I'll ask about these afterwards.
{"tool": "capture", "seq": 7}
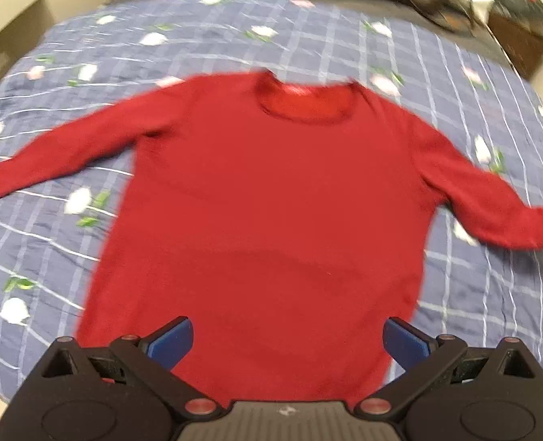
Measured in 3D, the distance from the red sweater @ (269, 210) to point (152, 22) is 58.8 cm.
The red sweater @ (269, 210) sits 35.4 cm from the camera.
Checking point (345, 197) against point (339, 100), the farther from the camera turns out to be point (339, 100).
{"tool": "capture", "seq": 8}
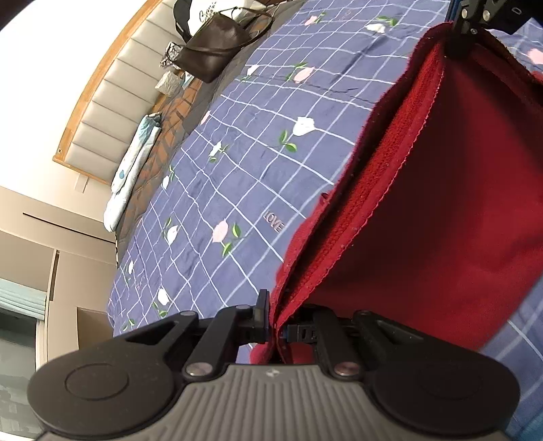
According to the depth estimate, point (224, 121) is 52.4 cm from the camera.
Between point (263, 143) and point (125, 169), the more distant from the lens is point (125, 169).
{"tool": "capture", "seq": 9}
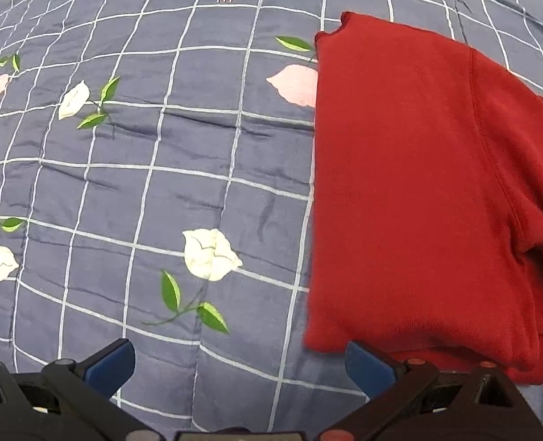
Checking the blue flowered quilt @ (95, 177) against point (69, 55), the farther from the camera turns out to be point (69, 55).
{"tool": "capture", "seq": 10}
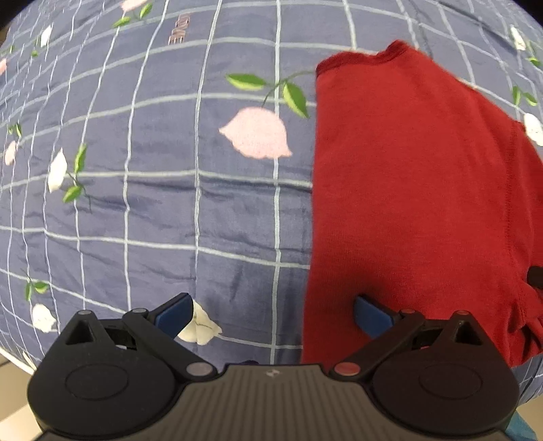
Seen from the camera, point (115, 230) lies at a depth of 19.7 cm.
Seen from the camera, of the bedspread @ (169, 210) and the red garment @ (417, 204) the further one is the bedspread.
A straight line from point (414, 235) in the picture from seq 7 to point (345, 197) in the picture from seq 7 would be 9.8 cm long.
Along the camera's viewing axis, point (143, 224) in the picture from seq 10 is 19.5 cm out.
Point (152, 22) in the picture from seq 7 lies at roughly 55.7 cm from the camera.
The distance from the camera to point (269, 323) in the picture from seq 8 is 10.2 cm.
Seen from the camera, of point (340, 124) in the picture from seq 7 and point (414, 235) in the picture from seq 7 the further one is point (340, 124) in the picture from seq 7.
